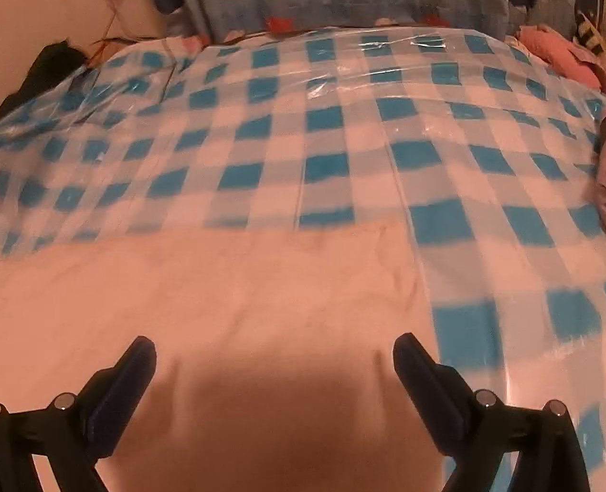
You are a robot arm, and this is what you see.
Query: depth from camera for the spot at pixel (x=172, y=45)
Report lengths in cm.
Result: about 58.5 cm
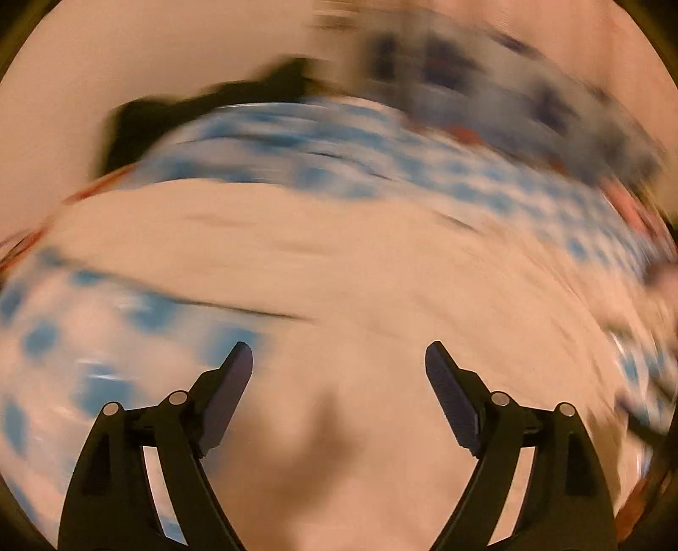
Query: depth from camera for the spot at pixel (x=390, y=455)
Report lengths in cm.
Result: about 18.4 cm
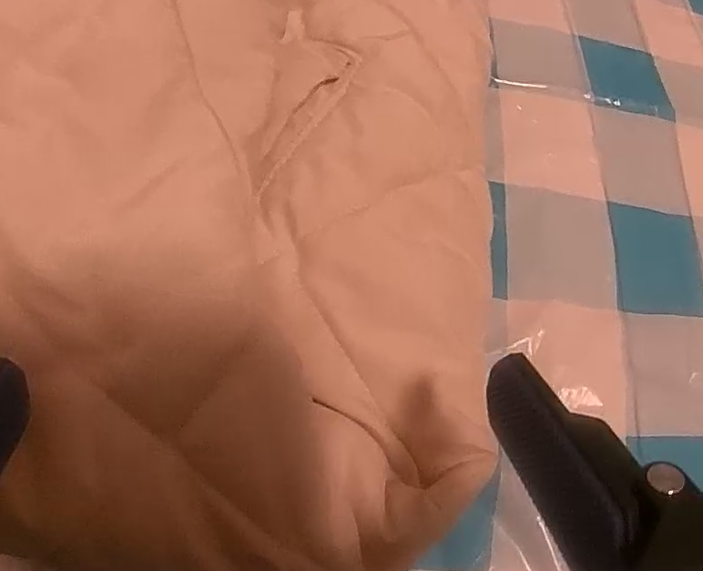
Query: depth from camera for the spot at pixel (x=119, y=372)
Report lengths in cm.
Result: about 11.7 cm
